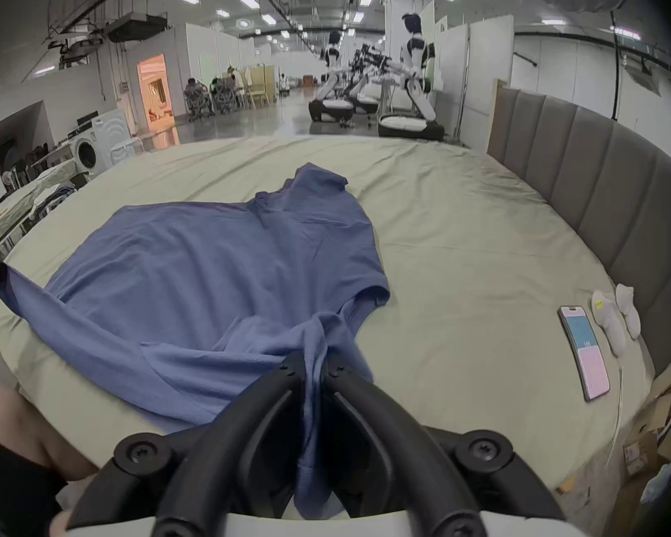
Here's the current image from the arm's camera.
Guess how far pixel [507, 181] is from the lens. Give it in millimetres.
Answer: 659 mm
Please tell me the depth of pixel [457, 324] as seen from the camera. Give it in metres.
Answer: 0.274 m
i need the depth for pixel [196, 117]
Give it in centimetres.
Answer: 495.9 cm
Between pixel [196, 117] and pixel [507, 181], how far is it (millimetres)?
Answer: 7295 mm
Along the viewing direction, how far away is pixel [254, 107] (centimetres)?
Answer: 552.6 cm
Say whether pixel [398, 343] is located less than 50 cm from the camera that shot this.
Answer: Yes
